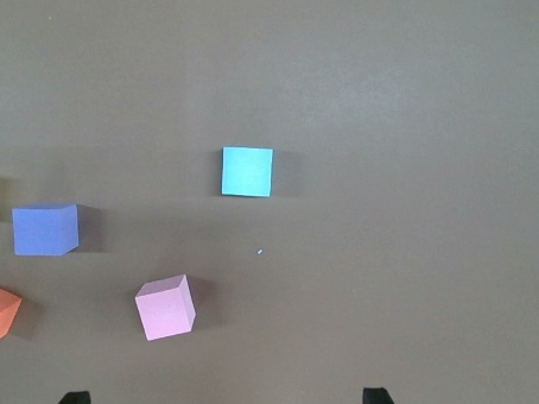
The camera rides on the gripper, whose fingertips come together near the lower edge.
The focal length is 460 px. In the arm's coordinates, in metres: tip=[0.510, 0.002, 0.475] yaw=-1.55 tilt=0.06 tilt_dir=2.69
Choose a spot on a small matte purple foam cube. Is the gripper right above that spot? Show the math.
Small matte purple foam cube: pixel (164, 300)
Where the gripper would land: (255, 215)
Offset right in the picture ≈ -0.116 m
Offset up in the picture ≈ -0.098 m
Picture right, in the arm's axes = (cos(yaw), sin(yaw)) = (cos(-1.55), sin(-1.55)) = (0.021, -1.000)
Picture up, in the arm's axes = (-sin(yaw), cos(yaw)) = (1.000, 0.021)
Move = offset right × picture right + offset up × picture up = -0.116 × (0.021, -1.000) + (-0.098) × (1.000, 0.021) = (-0.100, 0.114) m
New position = tip + move = (0.510, 0.002) + (-0.100, 0.114) = (0.410, 0.116) m
Distance to move = √((-0.100)² + 0.114²) = 0.152 m
Lined up (within 0.02 m)? 0.152 ≥ 0.02, so no
